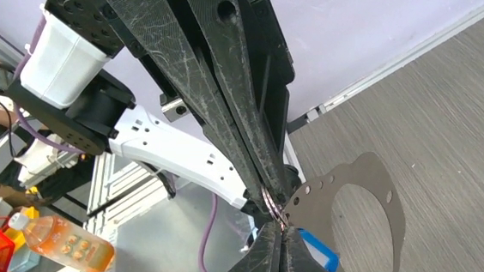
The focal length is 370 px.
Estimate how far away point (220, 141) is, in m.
0.167
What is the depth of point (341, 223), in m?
0.591
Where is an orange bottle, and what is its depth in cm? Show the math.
Location: (58, 240)
Edges: (51, 258), (69, 221)
Apparent size = sqrt((69 - 51)^2 + (258 - 221)^2) = 41 px
True size ≈ 7.7 cm
Depth = focal length * true size / apparent size = 370 * 7.7 / 41 = 69.5 cm
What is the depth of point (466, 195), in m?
0.519
